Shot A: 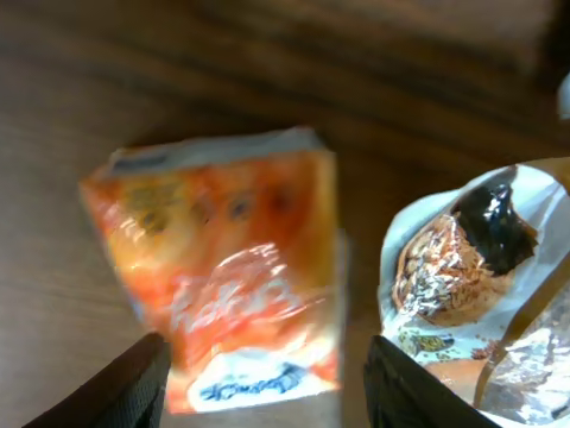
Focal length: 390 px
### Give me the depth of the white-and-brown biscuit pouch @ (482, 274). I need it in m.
In this image, the depth of the white-and-brown biscuit pouch @ (482, 274) is roughly 0.094m.

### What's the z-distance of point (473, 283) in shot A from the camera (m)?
Point (473, 283) in shot A is at a depth of 0.095m.

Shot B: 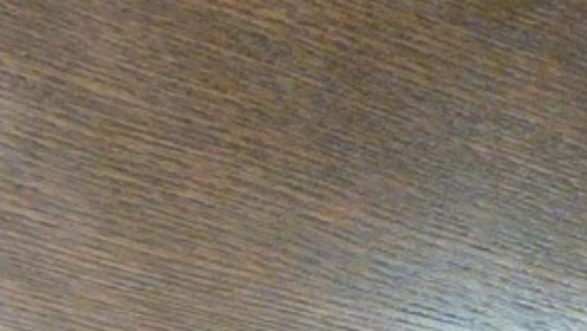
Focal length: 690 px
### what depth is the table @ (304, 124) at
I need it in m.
The depth of the table @ (304, 124) is 0.135m.

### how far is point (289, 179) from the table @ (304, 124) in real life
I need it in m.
Straight-line distance, the table @ (304, 124) to point (289, 179): 0.012m.

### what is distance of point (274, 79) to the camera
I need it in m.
Relative to the camera, point (274, 79) sits at a depth of 0.133m.

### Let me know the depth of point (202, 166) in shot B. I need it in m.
From where the picture was taken, point (202, 166) in shot B is about 0.139m away.

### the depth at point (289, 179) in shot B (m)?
The distance from the camera to point (289, 179) in shot B is 0.139m.

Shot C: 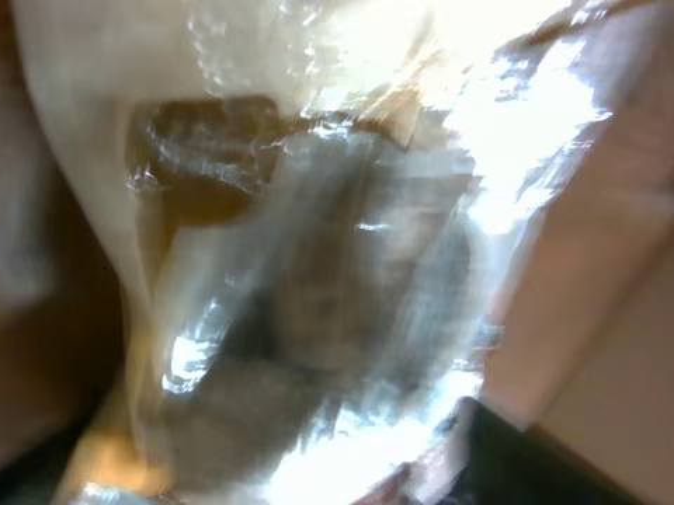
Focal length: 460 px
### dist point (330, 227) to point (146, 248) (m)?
Taking depth into account, point (330, 227) and point (146, 248) are 0.033m apart.

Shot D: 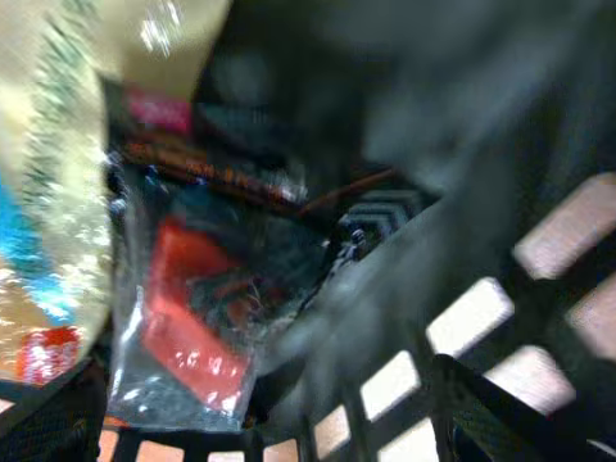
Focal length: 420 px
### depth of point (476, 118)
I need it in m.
The distance from the camera to point (476, 118) comes out to 0.119m.

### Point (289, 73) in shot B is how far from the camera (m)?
The z-distance from the camera to point (289, 73) in shot B is 0.132m.

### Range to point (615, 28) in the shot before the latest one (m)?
Seen from the camera, point (615, 28) in the shot before the latest one lies at a depth of 0.159m.

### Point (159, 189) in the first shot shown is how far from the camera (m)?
Seen from the camera, point (159, 189) in the first shot shown lies at a depth of 0.075m.

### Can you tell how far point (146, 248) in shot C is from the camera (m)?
Judging by eye, point (146, 248) in shot C is 0.073m from the camera.

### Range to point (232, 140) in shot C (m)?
The range from the camera to point (232, 140) in shot C is 0.076m.

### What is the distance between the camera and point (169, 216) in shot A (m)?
Relative to the camera, point (169, 216) in shot A sits at a depth of 0.077m.

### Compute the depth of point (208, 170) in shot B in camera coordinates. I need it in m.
Point (208, 170) in shot B is at a depth of 0.139m.

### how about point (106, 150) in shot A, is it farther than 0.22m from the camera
No

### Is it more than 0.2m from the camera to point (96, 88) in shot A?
No

